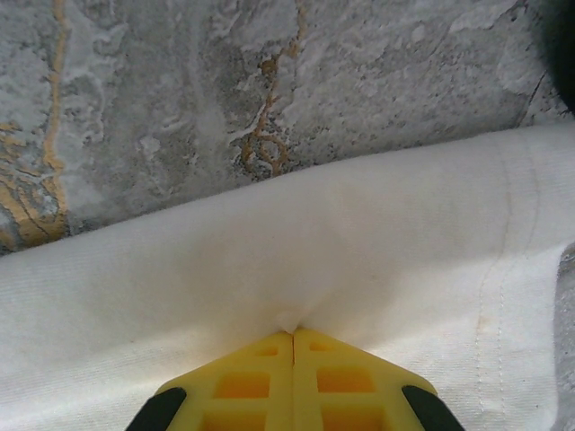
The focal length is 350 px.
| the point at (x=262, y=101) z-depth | 68 mm |
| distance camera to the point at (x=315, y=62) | 67 mm |
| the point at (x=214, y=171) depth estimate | 72 mm |
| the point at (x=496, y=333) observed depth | 91 mm |
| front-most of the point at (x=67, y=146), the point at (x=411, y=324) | the point at (x=67, y=146) |
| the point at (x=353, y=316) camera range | 84 mm |
